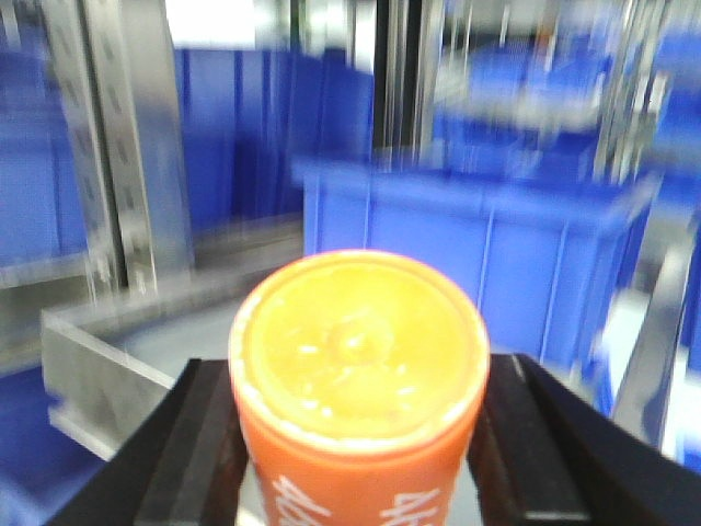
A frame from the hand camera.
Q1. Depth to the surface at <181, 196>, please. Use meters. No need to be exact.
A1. roughly 0.62 meters

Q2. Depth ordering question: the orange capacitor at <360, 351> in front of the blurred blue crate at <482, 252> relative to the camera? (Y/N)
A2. Y

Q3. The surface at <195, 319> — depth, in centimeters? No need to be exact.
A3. roughly 62 centimeters

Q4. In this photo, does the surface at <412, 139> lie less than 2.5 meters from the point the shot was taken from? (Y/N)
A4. Y

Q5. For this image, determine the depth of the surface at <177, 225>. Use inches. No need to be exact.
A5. roughly 25 inches

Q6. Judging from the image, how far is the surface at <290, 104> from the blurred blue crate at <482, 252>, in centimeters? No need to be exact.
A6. roughly 55 centimeters

